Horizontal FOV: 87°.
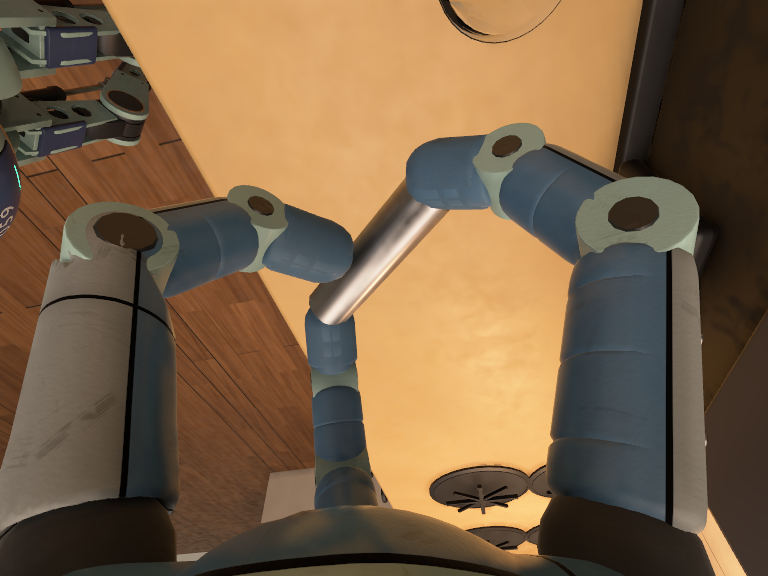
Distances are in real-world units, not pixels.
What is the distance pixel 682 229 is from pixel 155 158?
1.63 m

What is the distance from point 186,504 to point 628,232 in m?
4.29

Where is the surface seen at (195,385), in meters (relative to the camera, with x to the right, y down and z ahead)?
(-1.080, 0.559, 2.302)

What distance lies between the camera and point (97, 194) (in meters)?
1.48

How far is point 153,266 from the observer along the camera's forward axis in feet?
0.23

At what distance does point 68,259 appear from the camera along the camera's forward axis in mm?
67

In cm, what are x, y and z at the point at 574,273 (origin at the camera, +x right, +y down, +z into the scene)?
(3.3, -0.3, 7.0)

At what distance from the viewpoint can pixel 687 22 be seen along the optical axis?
32.4cm

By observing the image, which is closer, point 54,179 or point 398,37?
point 398,37

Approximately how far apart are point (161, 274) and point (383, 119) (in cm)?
37.5

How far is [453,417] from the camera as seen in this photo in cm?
80.2

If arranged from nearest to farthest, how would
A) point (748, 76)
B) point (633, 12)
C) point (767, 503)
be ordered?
point (748, 76) < point (767, 503) < point (633, 12)

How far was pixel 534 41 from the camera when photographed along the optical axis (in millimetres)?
362

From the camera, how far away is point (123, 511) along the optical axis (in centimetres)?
4.7

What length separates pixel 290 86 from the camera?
38.3 cm

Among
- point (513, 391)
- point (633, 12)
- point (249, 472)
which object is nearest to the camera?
point (633, 12)

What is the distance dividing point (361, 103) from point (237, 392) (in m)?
2.28

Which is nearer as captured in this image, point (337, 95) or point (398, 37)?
point (398, 37)

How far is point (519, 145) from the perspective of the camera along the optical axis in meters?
0.09

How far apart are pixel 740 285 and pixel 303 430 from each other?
266.9cm

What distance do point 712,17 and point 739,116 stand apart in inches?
3.09

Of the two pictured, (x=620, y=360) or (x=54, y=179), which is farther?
(x=54, y=179)

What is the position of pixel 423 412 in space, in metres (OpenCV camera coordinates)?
(0.077, 0.244, 0.787)
